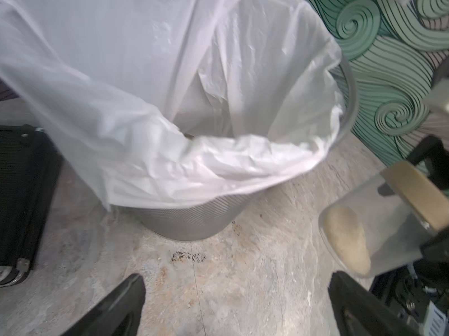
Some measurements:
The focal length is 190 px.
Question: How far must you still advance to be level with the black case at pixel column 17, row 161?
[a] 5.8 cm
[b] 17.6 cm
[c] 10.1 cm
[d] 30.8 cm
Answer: b

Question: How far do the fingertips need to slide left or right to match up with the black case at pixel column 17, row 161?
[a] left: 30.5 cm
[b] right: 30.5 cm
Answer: a

